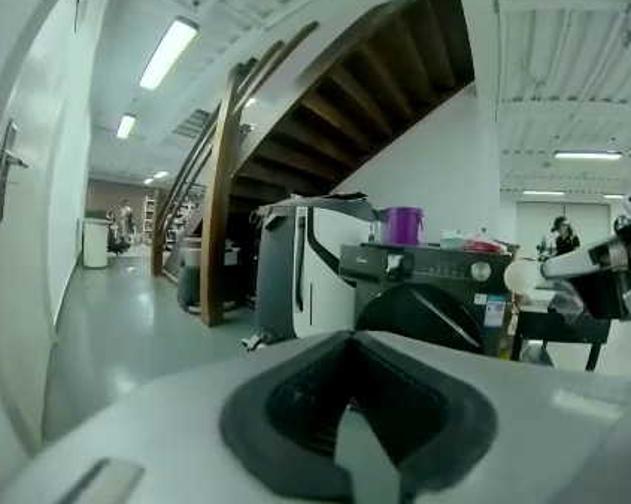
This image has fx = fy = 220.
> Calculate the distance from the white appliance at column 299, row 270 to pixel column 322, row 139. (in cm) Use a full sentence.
Measured point to point, the white appliance at column 299, row 270 and pixel column 322, row 139 are 134.1 cm apart.
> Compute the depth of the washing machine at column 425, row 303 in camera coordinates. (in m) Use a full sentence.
The distance from the camera to the washing machine at column 425, row 303 is 0.727 m.
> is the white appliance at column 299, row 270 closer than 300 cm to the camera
yes
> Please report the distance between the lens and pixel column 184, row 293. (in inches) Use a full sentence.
Pixel column 184, row 293 lies at roughly 81.6 in from the camera.
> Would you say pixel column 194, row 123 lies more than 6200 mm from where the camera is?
no
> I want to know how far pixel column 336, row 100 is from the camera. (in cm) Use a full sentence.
Relative to the camera, pixel column 336, row 100 sits at a depth of 156.0 cm.
